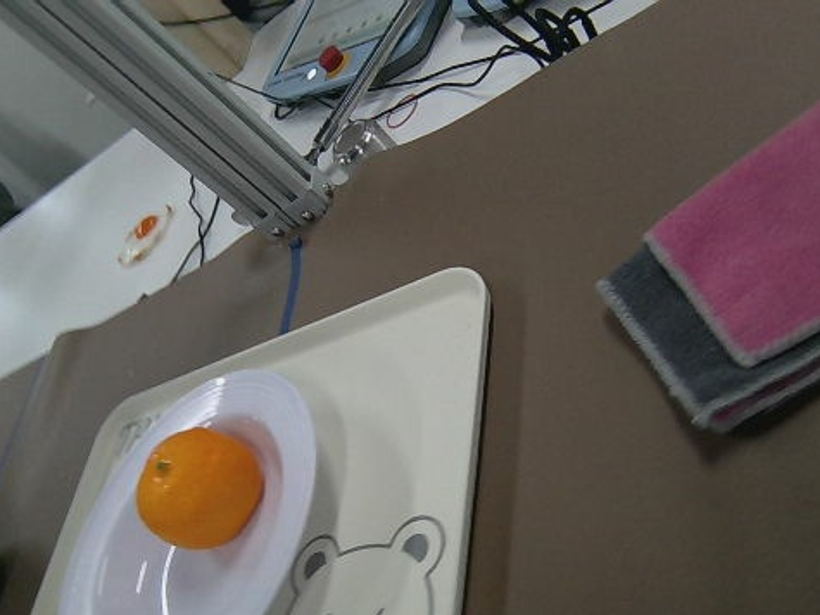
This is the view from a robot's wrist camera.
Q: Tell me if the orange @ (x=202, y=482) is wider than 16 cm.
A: No.
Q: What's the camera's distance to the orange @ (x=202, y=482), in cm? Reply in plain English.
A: 47.6 cm or so.
